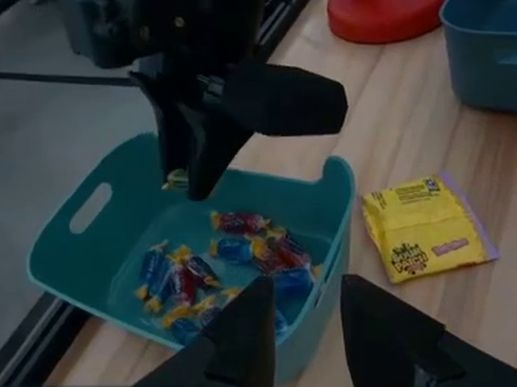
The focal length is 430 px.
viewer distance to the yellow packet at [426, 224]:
0.299 metres
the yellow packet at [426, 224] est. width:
0.072 metres
